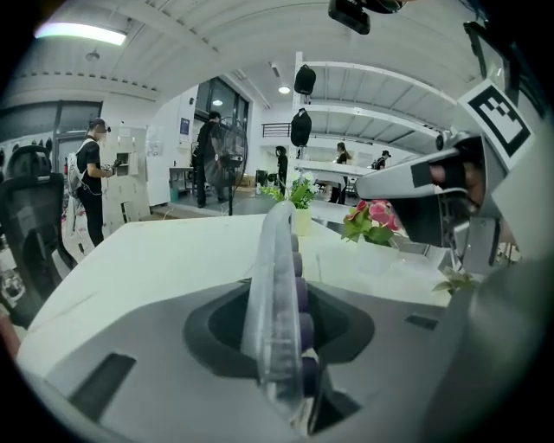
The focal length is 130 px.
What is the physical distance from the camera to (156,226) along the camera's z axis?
14.92 inches

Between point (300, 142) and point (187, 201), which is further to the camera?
point (187, 201)

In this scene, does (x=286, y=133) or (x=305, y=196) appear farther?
(x=286, y=133)

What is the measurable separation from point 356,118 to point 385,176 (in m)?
1.039

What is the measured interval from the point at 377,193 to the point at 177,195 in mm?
3416

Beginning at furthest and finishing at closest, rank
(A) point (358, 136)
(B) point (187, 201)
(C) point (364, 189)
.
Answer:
(B) point (187, 201)
(A) point (358, 136)
(C) point (364, 189)

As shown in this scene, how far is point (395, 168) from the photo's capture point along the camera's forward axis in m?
0.093

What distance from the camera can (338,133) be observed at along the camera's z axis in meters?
1.167

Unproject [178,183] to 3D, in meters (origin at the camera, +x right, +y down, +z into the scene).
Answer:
(-2.545, -0.929, 2.815)

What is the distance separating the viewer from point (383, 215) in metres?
0.173

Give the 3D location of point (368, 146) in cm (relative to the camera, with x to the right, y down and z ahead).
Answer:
(468.2, -383.0, 548.7)

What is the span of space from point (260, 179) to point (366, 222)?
6.704m

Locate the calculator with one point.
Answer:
(274,286)

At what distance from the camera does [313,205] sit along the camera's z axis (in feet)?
4.179

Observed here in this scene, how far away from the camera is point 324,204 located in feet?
4.405

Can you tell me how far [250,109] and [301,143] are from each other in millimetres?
6844

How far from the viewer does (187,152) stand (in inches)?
113.69

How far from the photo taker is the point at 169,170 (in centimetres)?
223.6
